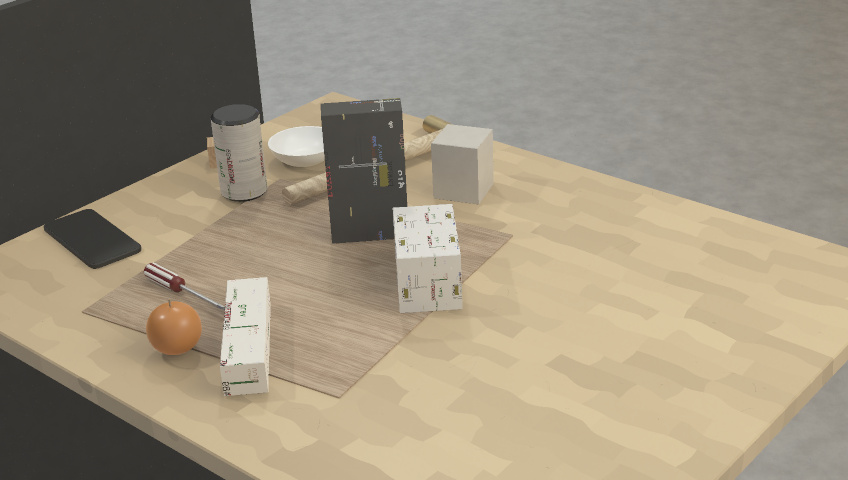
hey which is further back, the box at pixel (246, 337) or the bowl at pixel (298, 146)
bowl

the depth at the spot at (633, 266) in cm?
160

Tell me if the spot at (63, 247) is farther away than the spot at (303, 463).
Yes.

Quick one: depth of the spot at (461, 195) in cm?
177

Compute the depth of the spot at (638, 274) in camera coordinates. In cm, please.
159

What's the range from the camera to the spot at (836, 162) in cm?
377

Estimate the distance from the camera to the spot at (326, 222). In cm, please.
174

